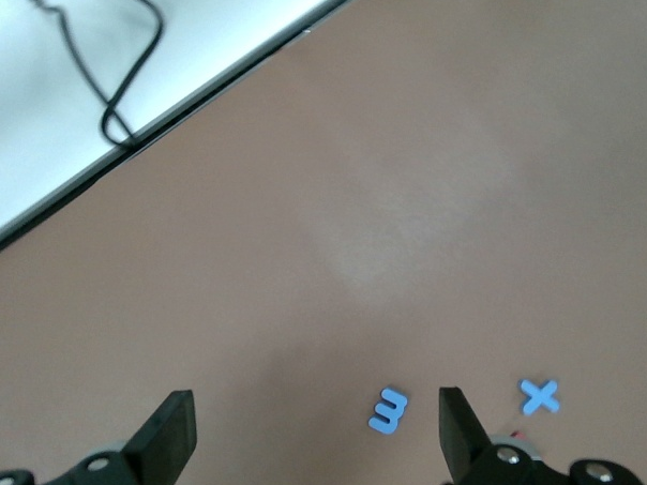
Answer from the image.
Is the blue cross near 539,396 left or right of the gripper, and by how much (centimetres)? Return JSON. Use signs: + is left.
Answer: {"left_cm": -18.4}
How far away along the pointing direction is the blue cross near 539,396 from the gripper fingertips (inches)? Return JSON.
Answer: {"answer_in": 7.4}
